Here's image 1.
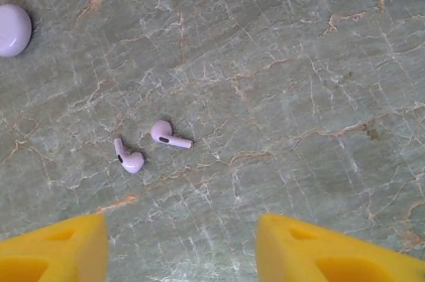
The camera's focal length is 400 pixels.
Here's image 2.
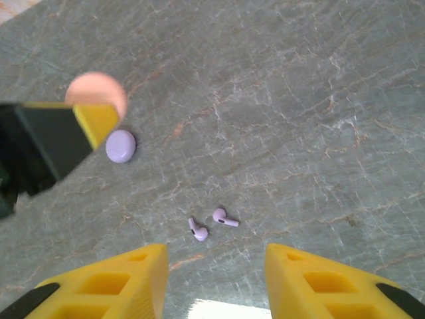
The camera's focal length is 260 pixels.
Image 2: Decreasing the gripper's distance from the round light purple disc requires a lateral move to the left.
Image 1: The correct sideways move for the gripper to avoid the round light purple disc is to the right.
